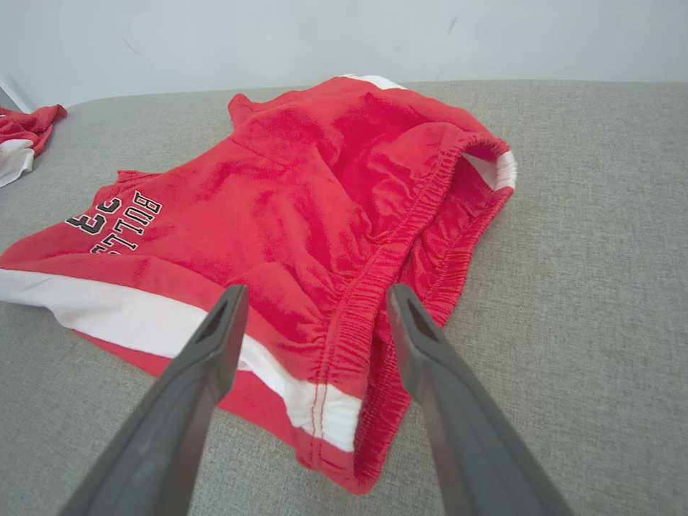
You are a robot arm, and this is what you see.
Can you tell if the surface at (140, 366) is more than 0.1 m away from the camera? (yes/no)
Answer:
yes
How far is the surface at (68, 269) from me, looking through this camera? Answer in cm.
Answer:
around 21.1 cm
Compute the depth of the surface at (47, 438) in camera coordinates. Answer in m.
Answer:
around 0.177 m
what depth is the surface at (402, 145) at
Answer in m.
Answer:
around 0.217 m
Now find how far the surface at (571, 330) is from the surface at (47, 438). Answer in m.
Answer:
around 0.271 m
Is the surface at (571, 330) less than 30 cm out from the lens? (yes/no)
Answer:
yes
